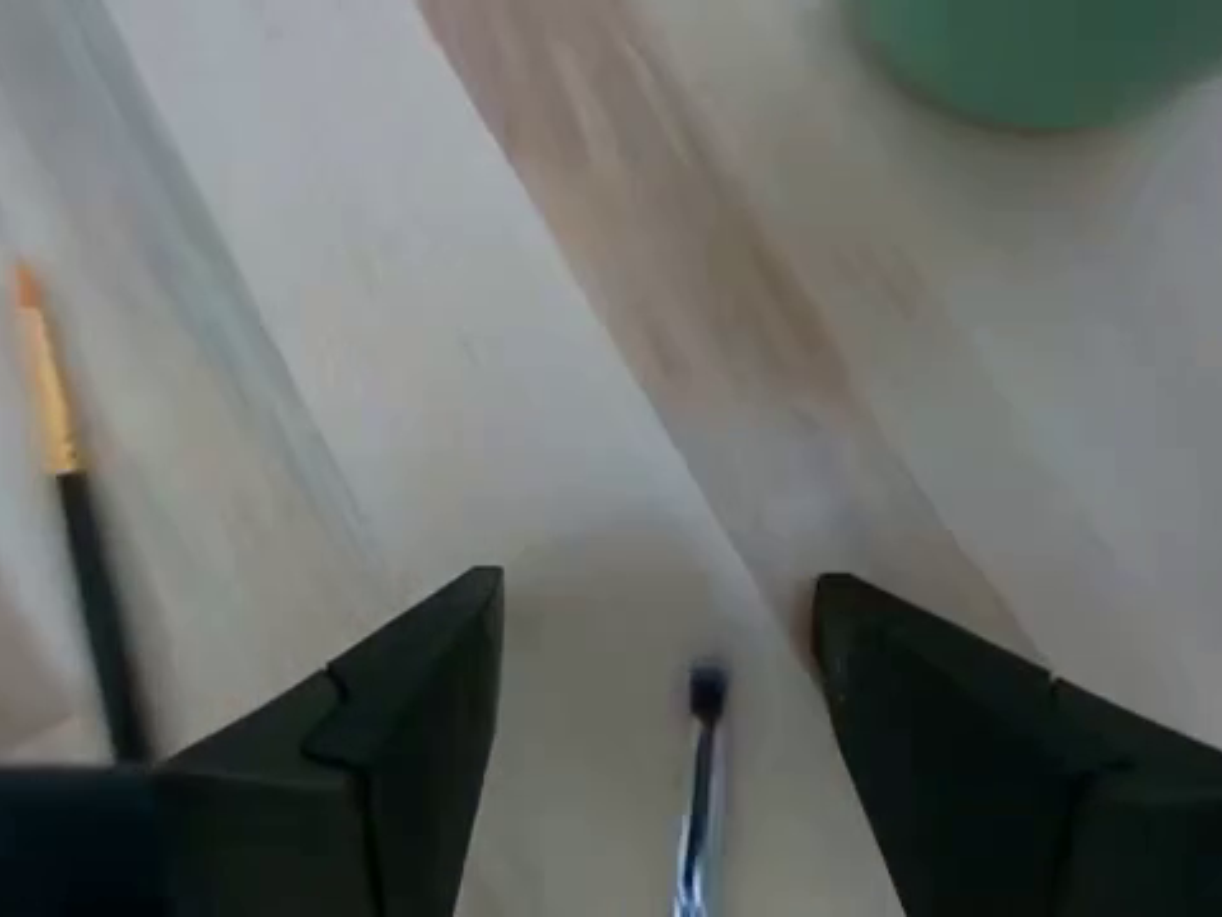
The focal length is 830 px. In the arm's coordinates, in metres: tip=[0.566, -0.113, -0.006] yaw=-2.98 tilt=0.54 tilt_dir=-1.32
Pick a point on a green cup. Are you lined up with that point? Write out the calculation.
Green cup: pixel (1039, 64)
Spot straight below the gripper: (668, 603)
Error right in the image ≈ 0.047 m
Error up in the image ≈ 0.066 m
Image right, in the arm's axes = (cos(yaw), sin(yaw)) = (cos(-2.98), sin(-2.98)) = (-0.987, -0.161)
Image up, in the arm's axes = (-sin(yaw), cos(yaw)) = (0.161, -0.987)
Move = error right × image right + error up × image up = 0.047 × (-0.987, -0.161) + 0.066 × (0.161, -0.987) = (-0.036, -0.073) m
Goal = tip + move = (0.566, -0.113) + (-0.036, -0.073) = (0.530, -0.186) m
Distance to move = √((-0.036)² + (-0.073)²) = 0.081 m
Lined up (within 0.02 m)? 0.081 ≥ 0.02, so no
